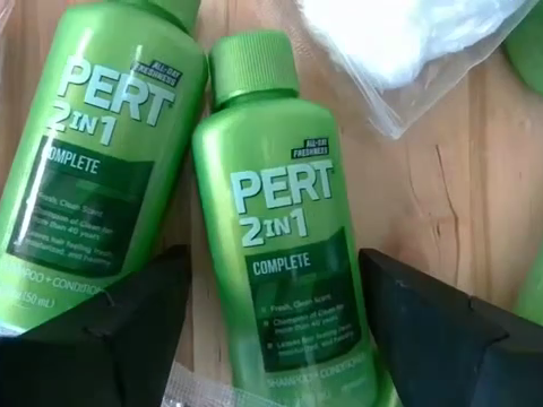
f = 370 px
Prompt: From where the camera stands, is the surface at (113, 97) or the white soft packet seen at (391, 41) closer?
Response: The surface at (113, 97)

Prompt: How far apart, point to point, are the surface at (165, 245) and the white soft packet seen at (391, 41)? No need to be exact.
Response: 8cm

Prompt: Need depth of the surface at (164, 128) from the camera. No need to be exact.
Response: 8cm

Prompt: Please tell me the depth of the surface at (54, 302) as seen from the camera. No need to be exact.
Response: 7cm

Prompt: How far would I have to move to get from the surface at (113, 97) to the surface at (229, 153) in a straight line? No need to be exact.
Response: 3cm

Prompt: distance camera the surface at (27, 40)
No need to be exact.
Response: 9cm

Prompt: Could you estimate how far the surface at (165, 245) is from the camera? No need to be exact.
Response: 10cm

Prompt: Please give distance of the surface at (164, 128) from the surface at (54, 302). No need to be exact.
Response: 4cm

